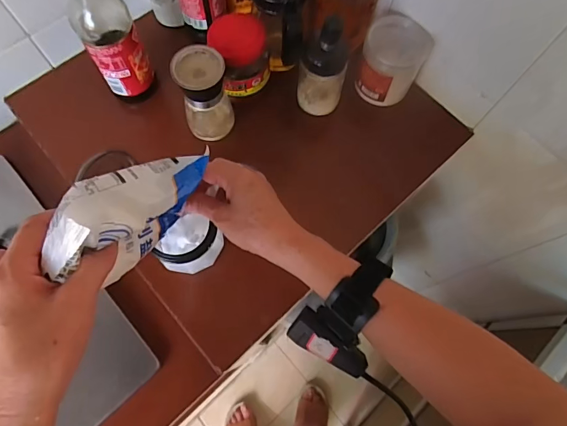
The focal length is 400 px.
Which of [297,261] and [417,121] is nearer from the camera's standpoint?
[297,261]

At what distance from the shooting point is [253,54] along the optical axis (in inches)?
20.01

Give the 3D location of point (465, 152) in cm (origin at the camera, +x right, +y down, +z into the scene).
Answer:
(42.2, -14.1, 92.5)

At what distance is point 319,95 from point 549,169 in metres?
0.463

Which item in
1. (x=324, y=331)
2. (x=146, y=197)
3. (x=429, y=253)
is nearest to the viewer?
(x=146, y=197)

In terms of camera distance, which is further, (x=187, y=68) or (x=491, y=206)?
(x=491, y=206)

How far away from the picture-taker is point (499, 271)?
0.876m

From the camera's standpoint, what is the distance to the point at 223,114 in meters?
0.556

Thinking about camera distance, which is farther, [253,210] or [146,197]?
[253,210]

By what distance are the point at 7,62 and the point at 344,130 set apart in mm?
509

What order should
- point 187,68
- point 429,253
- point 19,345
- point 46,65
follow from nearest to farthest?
1. point 19,345
2. point 187,68
3. point 46,65
4. point 429,253

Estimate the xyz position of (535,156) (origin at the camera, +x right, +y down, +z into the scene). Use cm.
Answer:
(48.2, -10.8, 76.1)

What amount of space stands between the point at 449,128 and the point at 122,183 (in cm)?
50.4

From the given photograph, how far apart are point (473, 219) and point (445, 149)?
35.9cm

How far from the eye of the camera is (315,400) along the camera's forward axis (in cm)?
121.7

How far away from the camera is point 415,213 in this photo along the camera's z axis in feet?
3.030

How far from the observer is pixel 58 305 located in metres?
0.251

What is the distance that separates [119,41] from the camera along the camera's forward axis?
0.489m

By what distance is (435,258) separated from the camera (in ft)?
3.410

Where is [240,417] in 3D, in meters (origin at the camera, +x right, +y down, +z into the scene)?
(-0.122, 0.586, 1.195)

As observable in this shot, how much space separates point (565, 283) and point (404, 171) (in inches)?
13.82

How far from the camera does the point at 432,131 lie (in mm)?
636

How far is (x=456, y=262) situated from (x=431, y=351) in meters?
0.744
